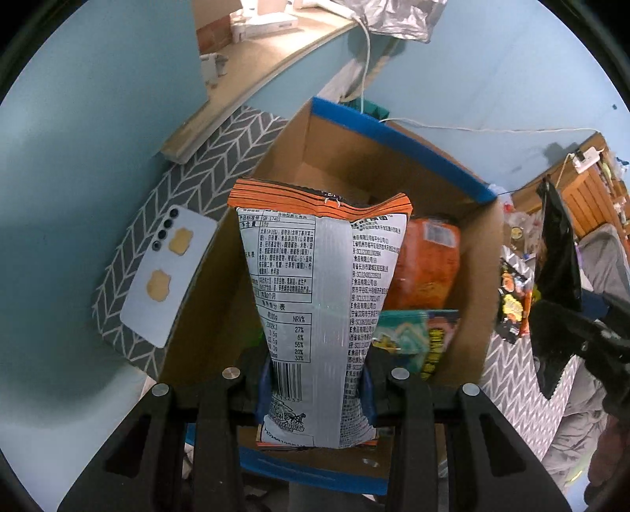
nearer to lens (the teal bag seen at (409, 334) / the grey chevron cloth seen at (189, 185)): the teal bag
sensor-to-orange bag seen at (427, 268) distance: 181 millimeters
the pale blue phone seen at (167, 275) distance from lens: 228 millimeters
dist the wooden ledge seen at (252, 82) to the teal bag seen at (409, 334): 379 millimeters
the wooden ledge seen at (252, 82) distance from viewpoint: 278 millimeters
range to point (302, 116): 190 millimeters
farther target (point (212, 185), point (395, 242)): point (212, 185)
